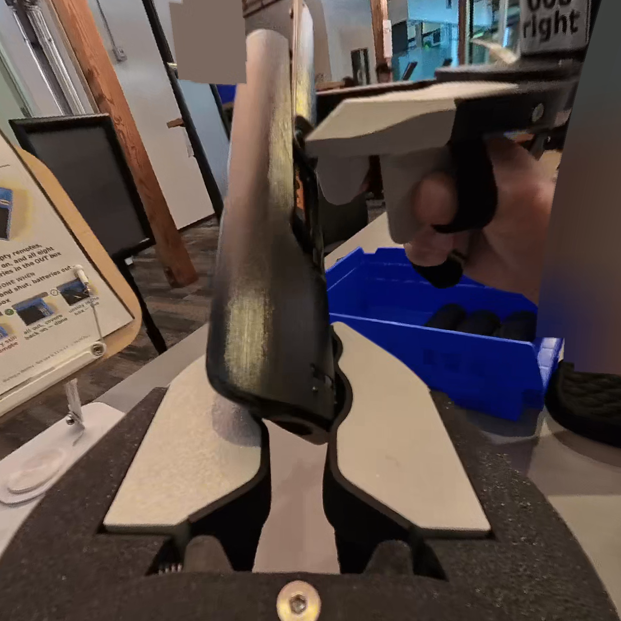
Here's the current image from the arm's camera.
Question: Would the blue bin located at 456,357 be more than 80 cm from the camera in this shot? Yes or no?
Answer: no

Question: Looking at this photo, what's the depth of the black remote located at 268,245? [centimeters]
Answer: around 9.6 cm

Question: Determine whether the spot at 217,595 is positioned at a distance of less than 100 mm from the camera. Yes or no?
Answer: yes

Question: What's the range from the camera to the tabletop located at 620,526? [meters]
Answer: around 0.254 m

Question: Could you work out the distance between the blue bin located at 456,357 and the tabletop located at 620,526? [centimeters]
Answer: around 17.0 cm

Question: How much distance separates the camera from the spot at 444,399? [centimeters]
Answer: around 9.2 cm

